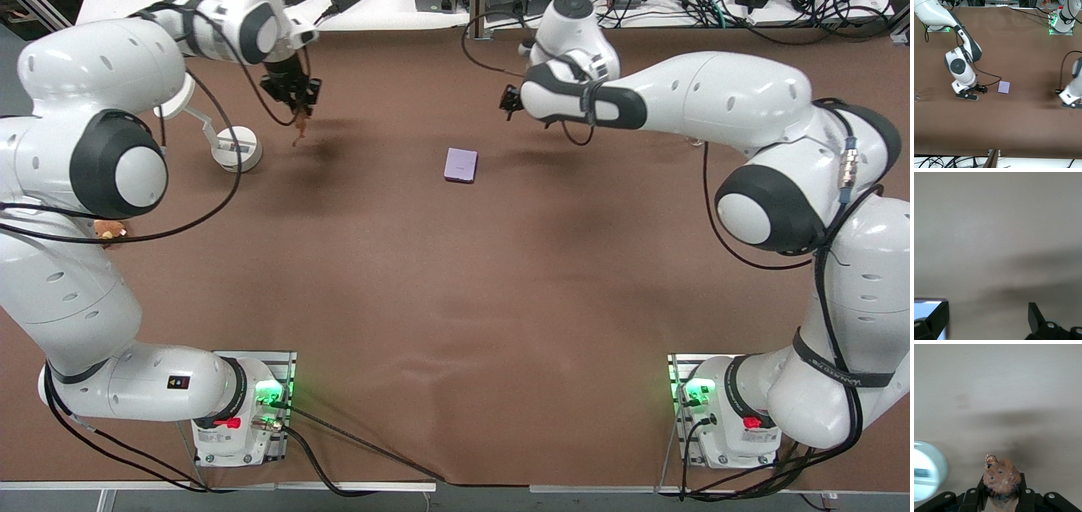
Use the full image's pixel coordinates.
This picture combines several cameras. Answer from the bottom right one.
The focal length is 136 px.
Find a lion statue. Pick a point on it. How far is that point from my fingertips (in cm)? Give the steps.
Where the fingertips would meet: pixel (1003, 480), depth: about 16.4 cm
Lion statue: pixel (1002, 478), depth: about 12.2 cm
Ahead = object depth - fingertip depth = 12.2 - 16.4 = -4.2 cm
Right of the fingertips: about 0.1 cm
Down from the fingertips: about -1.8 cm
Straight-line distance = sqrt(ahead^2 + right^2 + down^2) = sqrt((-4.2)^2 + 0.1^2 + (-1.8)^2) = 4.6 cm
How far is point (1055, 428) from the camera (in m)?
0.269
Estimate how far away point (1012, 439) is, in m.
0.277
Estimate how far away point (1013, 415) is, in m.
0.266
